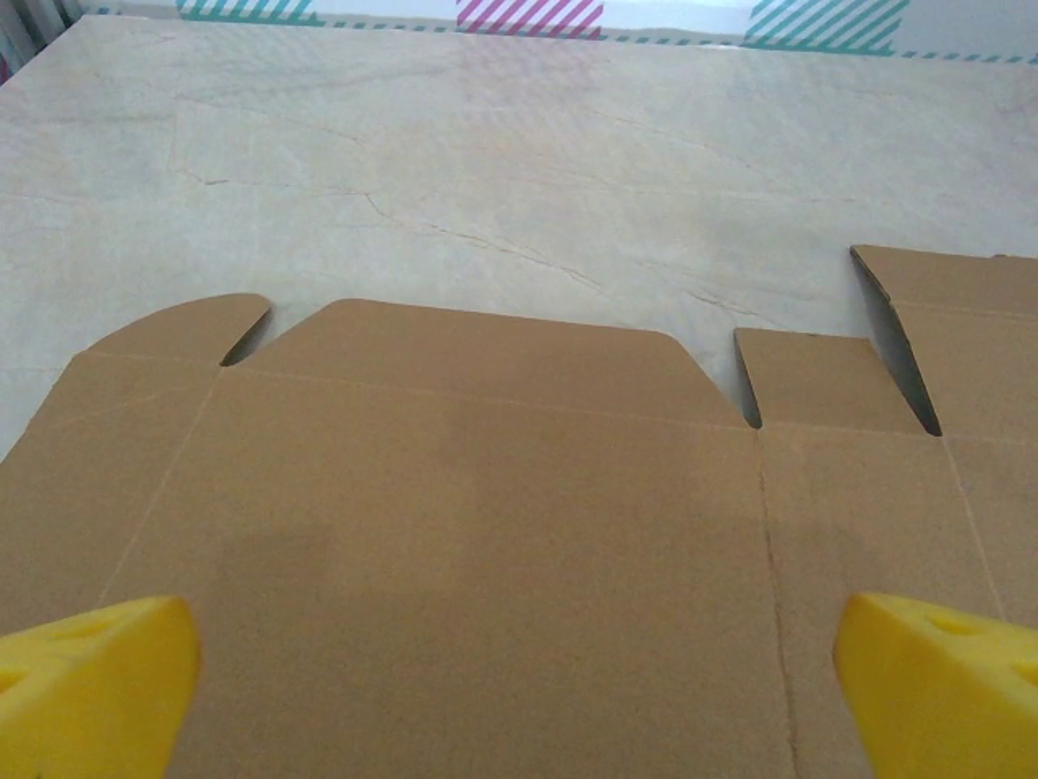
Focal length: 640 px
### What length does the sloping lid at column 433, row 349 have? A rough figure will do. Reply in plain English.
I make the sloping lid at column 433, row 349 about 14cm.

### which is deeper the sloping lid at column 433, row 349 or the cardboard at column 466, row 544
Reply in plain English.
That would be the sloping lid.

